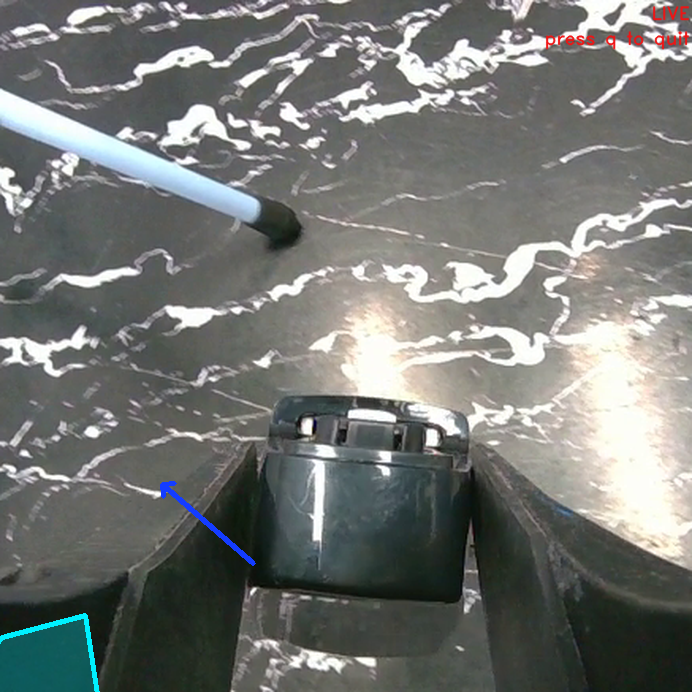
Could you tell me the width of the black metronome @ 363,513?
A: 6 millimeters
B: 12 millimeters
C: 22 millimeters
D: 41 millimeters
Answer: D: 41 millimeters
